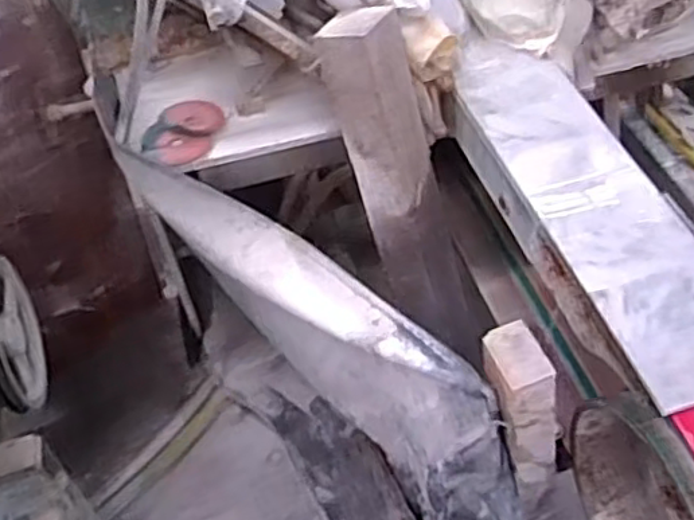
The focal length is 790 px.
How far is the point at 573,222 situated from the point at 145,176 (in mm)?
541

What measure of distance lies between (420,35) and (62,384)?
961 millimetres

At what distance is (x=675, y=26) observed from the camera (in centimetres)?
118.5

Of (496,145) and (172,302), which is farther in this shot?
(172,302)

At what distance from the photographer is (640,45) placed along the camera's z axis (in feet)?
3.81

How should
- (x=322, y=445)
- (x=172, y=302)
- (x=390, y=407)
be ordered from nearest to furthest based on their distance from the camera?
1. (x=390, y=407)
2. (x=322, y=445)
3. (x=172, y=302)

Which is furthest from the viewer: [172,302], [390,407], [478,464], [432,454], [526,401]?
[172,302]

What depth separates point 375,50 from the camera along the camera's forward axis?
945 mm

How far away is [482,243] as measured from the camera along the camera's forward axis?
1208 millimetres

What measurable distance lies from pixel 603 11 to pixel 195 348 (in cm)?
101.7

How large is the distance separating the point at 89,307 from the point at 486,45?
921 mm

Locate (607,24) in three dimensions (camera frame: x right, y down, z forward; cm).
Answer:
(37.9, -34.3, 113.3)

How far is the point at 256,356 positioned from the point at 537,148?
799 millimetres

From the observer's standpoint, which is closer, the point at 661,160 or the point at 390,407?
the point at 390,407

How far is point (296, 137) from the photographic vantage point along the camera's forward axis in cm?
110.2

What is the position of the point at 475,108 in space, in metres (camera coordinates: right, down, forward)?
(0.165, -0.195, 1.006)

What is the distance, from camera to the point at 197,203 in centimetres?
103.1

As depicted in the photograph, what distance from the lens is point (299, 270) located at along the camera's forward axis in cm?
98.3

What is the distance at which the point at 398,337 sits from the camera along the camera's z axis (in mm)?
907

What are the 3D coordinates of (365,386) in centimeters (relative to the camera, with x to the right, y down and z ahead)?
(2.6, 17.8, 112.3)

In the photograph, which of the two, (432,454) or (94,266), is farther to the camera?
(94,266)

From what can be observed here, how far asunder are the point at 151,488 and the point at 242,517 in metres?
0.18

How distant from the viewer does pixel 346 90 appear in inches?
38.97
